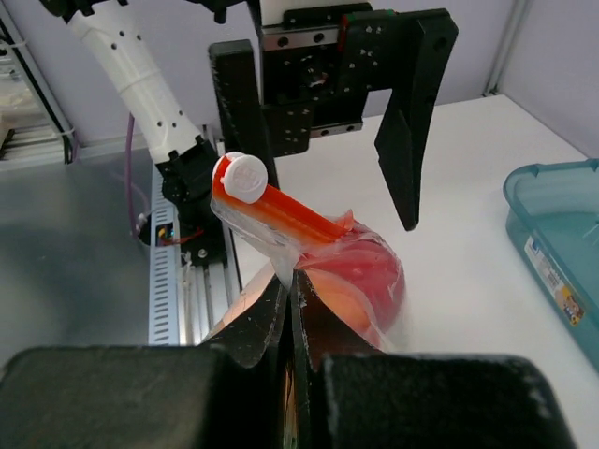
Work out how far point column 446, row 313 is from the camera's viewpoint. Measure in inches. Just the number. 19.4
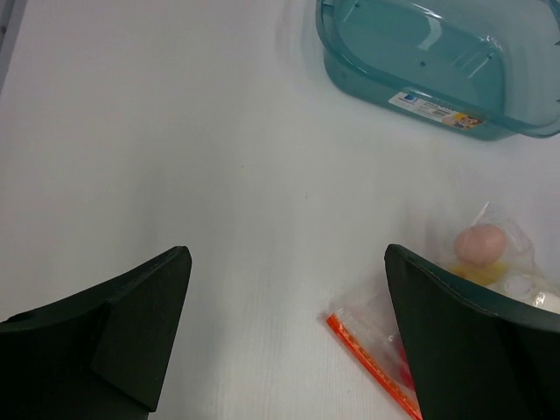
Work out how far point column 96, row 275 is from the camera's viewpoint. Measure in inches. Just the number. 13.6
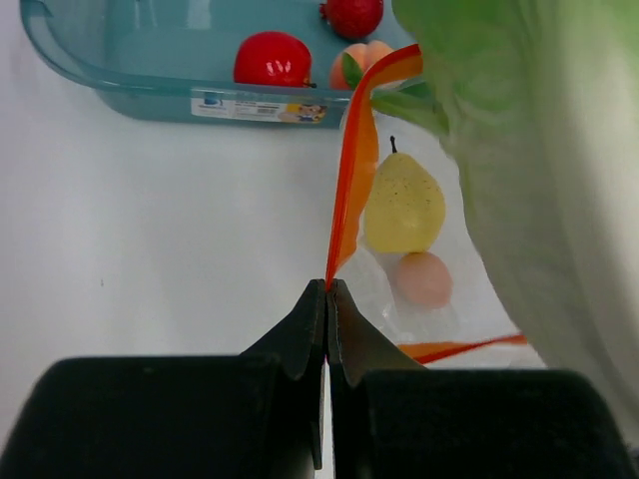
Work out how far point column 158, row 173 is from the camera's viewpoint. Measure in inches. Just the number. 14.2
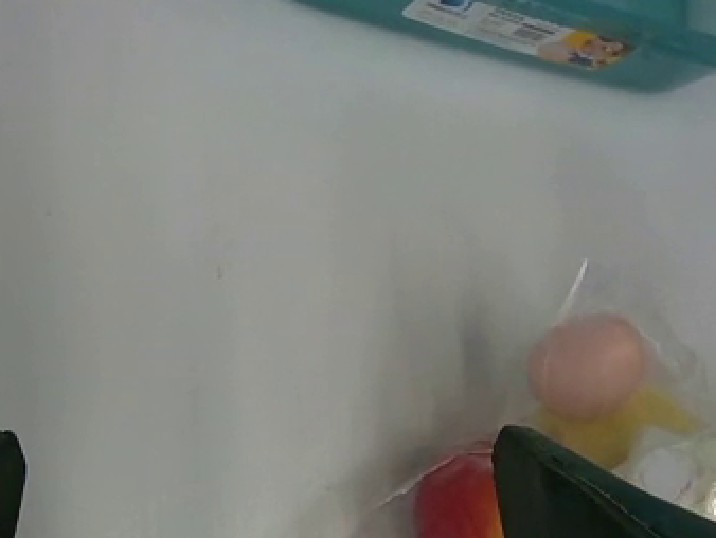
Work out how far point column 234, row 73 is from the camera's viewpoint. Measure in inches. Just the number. 17.2
